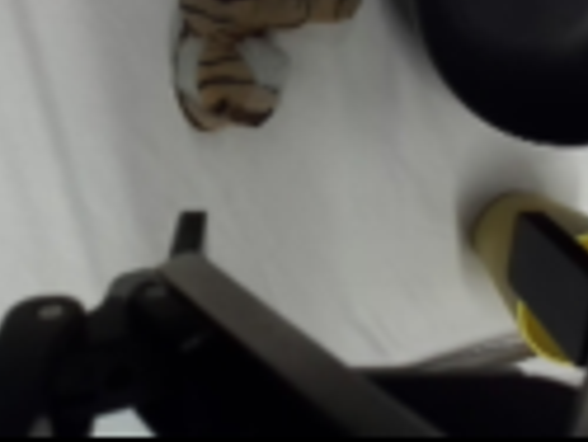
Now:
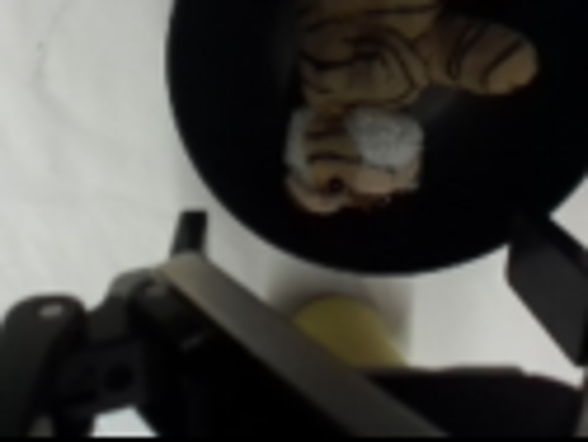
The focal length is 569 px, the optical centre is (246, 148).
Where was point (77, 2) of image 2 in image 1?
out of view
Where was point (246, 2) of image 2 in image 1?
out of view
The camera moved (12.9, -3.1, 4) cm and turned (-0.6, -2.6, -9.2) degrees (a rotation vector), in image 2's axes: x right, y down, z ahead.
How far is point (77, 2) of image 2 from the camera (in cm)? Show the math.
Match in image 1: out of view, so can't triangulate
Depth ≈ 27.4 cm
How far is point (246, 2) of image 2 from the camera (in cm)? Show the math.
Match in image 1: out of view, so can't triangulate
Depth ≈ 25.8 cm
